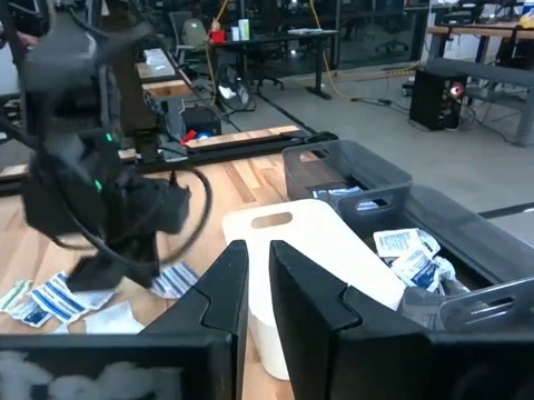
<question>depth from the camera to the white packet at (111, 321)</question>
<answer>41 centimetres</answer>
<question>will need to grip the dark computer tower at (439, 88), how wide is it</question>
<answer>41 centimetres</answer>
